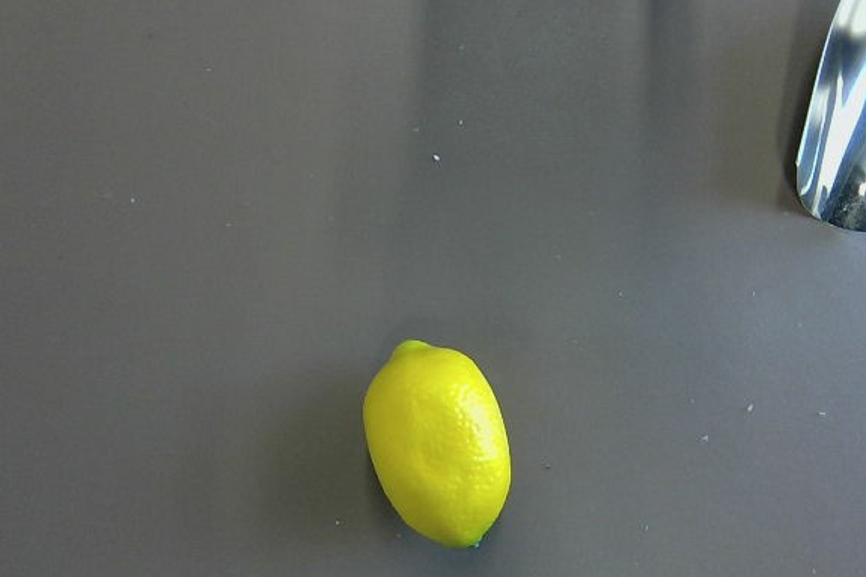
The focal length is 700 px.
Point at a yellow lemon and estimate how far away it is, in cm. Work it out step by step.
Pixel: (431, 412)
Endpoints: (412, 341), (463, 545)
Size in pixels = √((463 − 412)² + (545 − 341)²) = 210 px
Physical size ≈ 9.0 cm
Distance = focal length × physical size / size in pixels = 700 × 9.0 / 210 = 30.0 cm
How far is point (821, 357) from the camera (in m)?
0.35
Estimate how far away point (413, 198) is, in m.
0.37
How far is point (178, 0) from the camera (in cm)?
39.7
